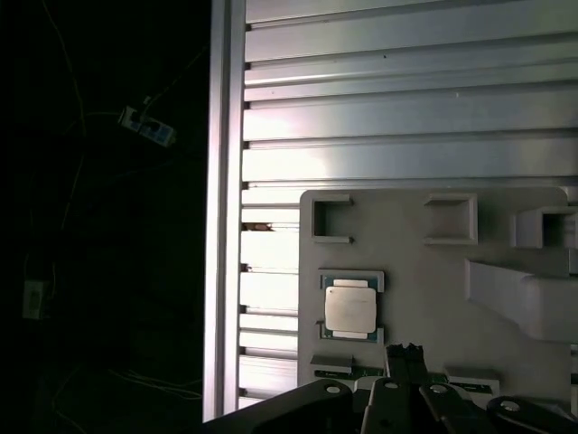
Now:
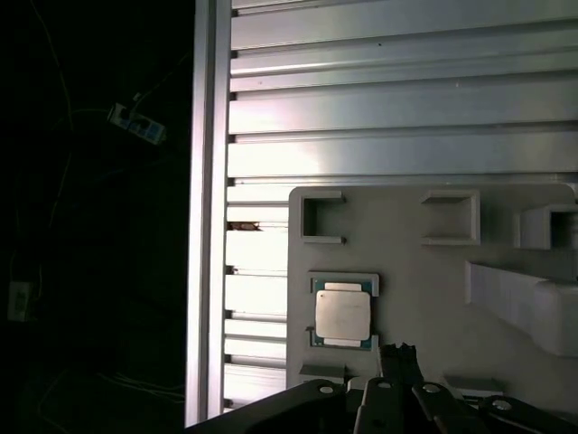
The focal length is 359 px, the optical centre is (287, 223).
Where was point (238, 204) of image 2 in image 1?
[252, 206]
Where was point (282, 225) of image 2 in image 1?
[293, 226]
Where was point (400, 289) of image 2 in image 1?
[404, 286]
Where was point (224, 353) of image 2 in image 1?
[239, 345]
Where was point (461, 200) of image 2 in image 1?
[460, 202]
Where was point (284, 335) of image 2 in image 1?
[295, 329]
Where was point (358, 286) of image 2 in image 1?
[365, 282]
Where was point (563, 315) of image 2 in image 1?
[545, 305]
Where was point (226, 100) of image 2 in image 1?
[240, 109]
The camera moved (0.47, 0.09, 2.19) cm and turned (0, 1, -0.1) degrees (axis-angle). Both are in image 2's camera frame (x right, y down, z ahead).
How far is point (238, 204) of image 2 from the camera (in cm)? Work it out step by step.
In image 1: (252, 206)
Lens distortion: small
With the camera's turn undone = (252, 206) rotated by (0, -1, 0.1) degrees = (246, 206)
Parallax in x = 246 − 238 = 8 px, too small to triangulate
Depth by eye ≈ 32.4 cm
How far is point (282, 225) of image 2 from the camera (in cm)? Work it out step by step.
In image 1: (293, 226)
Lens distortion: small
With the camera's turn undone = (293, 226) rotated by (0, -1, 0.1) degrees = (287, 226)
Parallax in x = 287 − 282 = 5 px, too small to triangulate
Depth by eye ≈ 31.3 cm
